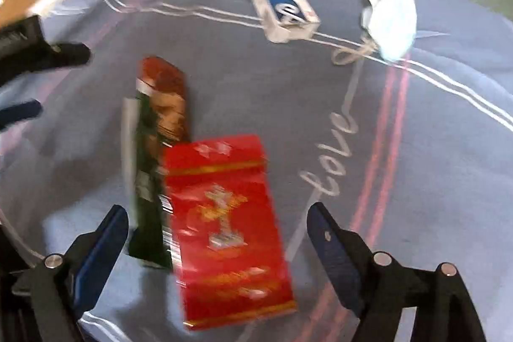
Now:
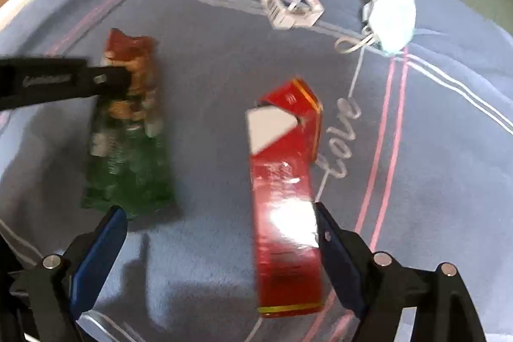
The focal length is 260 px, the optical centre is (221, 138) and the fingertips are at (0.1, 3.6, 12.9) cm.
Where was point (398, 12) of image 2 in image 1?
[398, 18]
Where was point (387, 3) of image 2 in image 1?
[386, 9]
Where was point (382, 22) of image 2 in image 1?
[379, 30]
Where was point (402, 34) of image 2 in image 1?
[402, 40]
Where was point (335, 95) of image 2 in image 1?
[330, 110]
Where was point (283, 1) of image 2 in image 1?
[278, 14]
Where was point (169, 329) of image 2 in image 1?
[169, 337]
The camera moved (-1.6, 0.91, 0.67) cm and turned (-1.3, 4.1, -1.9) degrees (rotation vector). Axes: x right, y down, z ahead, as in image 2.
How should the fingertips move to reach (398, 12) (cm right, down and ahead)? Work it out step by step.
In image 1: (398, 18)
Lens distortion: too large to triangulate
Estimated depth ~ 18.0 cm
Right of the camera ~ 16.6 cm
Down from the camera ~ -11.8 cm
From the fingertips = (right, down, depth) - fingertips = (16.6, -11.8, 18.0) - (0.1, 3.6, 12.9) = (16.5, -15.4, 5.1) cm
Would the fingertips close on that exact spot? no
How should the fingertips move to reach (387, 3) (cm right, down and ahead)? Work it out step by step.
In image 1: (386, 9)
Lens distortion: too large to triangulate
Estimated depth ~ 17.3 cm
Right of the camera ~ 14.8 cm
Down from the camera ~ -12.1 cm
From the fingertips = (right, down, depth) - fingertips = (14.8, -12.1, 17.3) - (0.1, 3.6, 12.9) = (14.7, -15.7, 4.4) cm
Would the fingertips close on that exact spot? no
